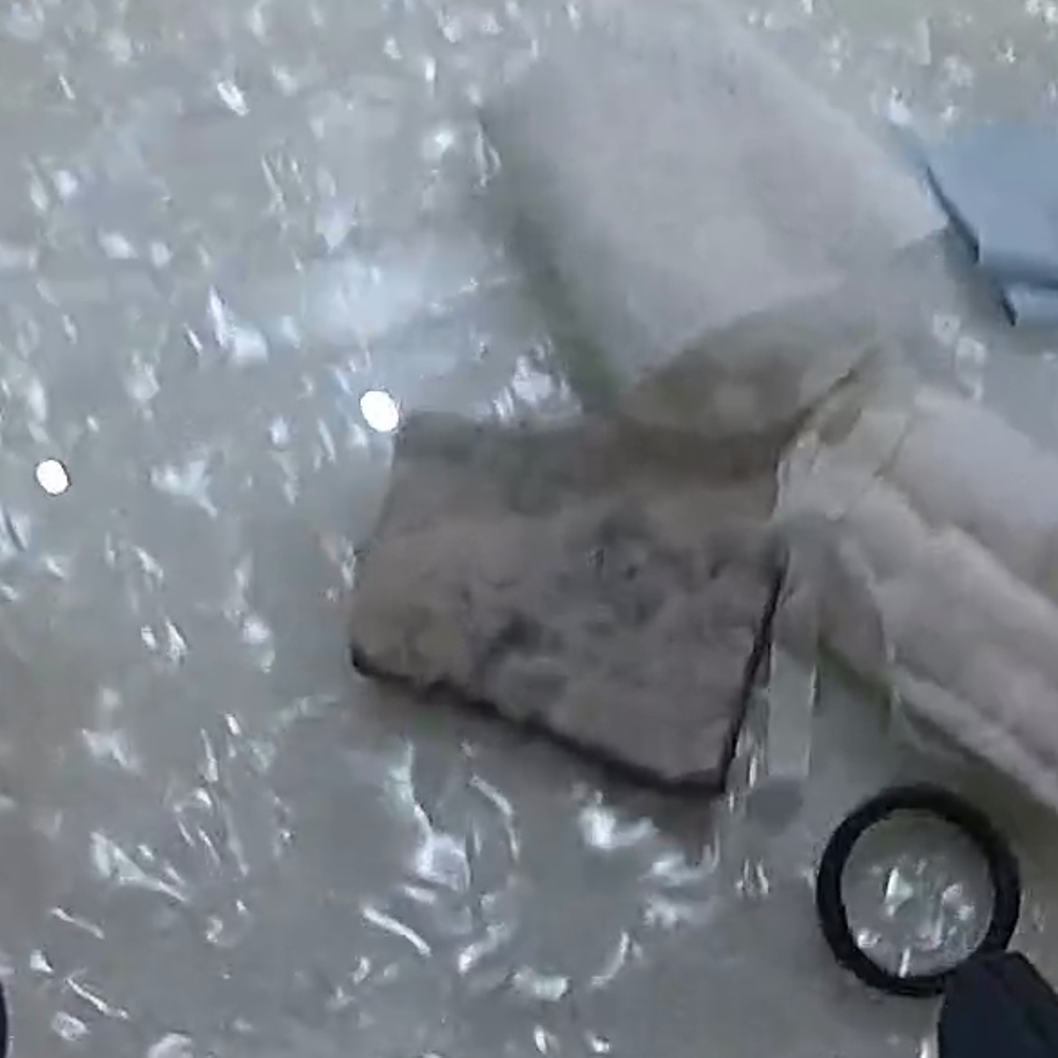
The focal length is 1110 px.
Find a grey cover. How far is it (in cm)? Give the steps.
Pixel: (586, 578)
Edge pixels: (372, 533), (767, 627)
Size in the image = sqrt((767 - 372)^2 + (627 - 533)^2) = 406 px
Real size: about 9.2 cm
Depth = focal length * real size / size in the image = 1110 * 9.2 / 406 = 25.2 cm
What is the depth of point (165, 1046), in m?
0.21
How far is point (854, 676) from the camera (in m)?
0.24
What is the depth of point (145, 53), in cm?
36.0
